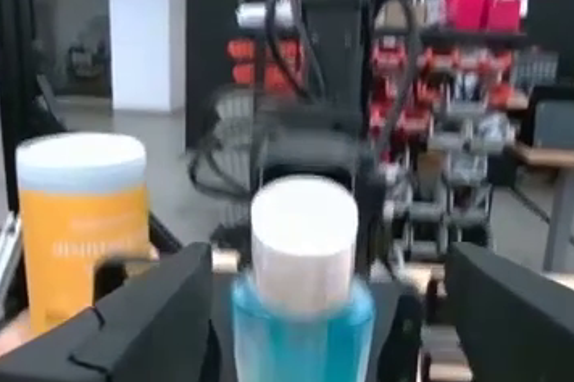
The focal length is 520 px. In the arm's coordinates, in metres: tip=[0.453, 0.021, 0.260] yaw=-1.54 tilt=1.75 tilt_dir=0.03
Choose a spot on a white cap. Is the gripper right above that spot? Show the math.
White cap: at (302, 205)
Spot straight below the gripper: (326, 303)
Offset right in the picture ≈ -0.006 m
Offset up in the picture ≈ -0.001 m
Picture right, in the arm's axes = (cos(yaw), sin(yaw)) = (cos(-1.54), sin(-1.54)) = (0.031, -1.000)
Picture up, in the arm's axes = (-sin(yaw), cos(yaw)) = (1.000, 0.031)
Move = offset right × picture right + offset up × picture up = -0.006 × (0.031, -1.000) + (-0.001) × (1.000, 0.031) = (-0.001, 0.006) m
New position = tip + move = (0.453, 0.021) + (-0.001, 0.006) = (0.452, 0.027) m
Length of the move = √((-0.001)² + 0.006²) = 0.006 m
Lined up (within 0.02 m)? 0.006 < 0.02, so yes
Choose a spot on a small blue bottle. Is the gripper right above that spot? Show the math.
Small blue bottle: at (302, 300)
Spot straight below the gripper: (326, 303)
Offset right in the picture ≈ -0.005 m
Offset up in the picture ≈ -0.004 m
Picture right, in the arm's axes = (cos(yaw), sin(yaw)) = (cos(-1.54), sin(-1.54)) = (0.031, -1.000)
Picture up, in the arm's axes = (-sin(yaw), cos(yaw)) = (1.000, 0.031)
Move = offset right × picture right + offset up × picture up = -0.005 × (0.031, -1.000) + (-0.004) × (1.000, 0.031) = (-0.004, 0.005) m
New position = tip + move = (0.453, 0.021) + (-0.004, 0.005) = (0.449, 0.026) m
Length of the move = √((-0.004)² + 0.005²) = 0.006 m
Lined up (within 0.02 m)? 0.006 < 0.02, so yes
